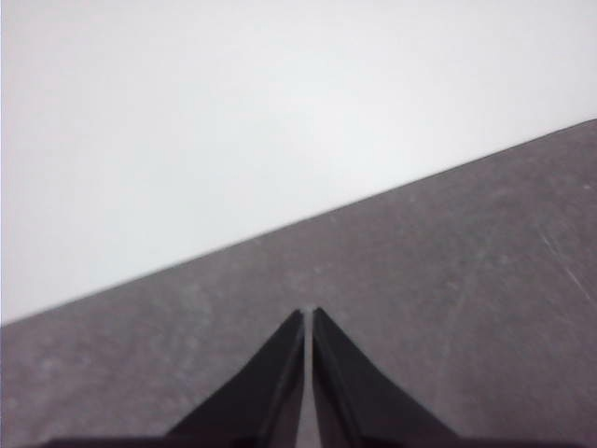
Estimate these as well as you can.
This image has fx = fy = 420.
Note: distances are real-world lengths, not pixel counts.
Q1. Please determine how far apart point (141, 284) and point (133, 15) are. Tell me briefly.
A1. Just about 44.9 centimetres.

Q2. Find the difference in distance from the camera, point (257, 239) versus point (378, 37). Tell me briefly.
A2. About 12.9 centimetres further away.

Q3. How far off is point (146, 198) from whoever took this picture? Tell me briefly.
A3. It's roughly 74.6 centimetres from the lens.

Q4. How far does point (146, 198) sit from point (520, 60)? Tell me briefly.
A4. Somewhere around 66.2 centimetres.

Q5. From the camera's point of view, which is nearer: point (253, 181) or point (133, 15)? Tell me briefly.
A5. The closer one is point (133, 15).

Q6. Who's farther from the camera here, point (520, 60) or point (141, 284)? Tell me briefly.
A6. That would be point (141, 284).

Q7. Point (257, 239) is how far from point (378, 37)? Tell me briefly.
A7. roughly 39.6 centimetres

